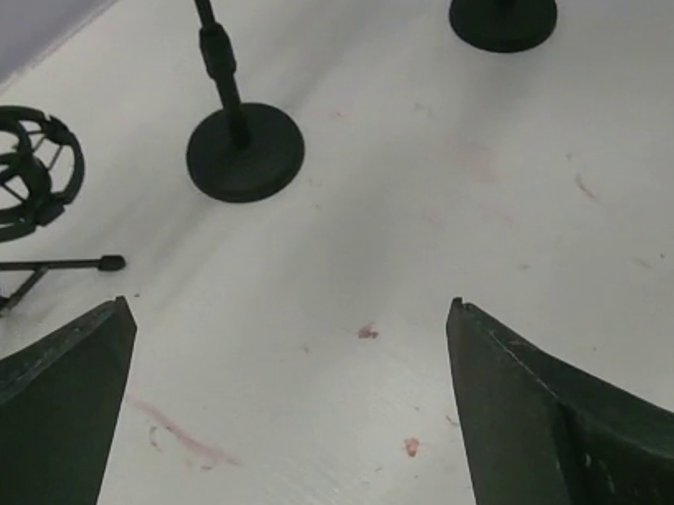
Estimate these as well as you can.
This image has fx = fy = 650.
which of the surface at (x=180, y=231) and the surface at (x=327, y=50) does the camera see from farther away
Answer: the surface at (x=327, y=50)
which of the surface at (x=466, y=17) and the surface at (x=81, y=309) does the camera see from farther away
Answer: the surface at (x=466, y=17)
which of the surface at (x=359, y=484) and the surface at (x=119, y=169) does the camera see from farther away
Answer: the surface at (x=119, y=169)
Depth reading at the surface at (x=673, y=228), in m?
Answer: 0.54 m
The surface at (x=673, y=228) from the surface at (x=119, y=169), distance, in m?
Answer: 0.49 m
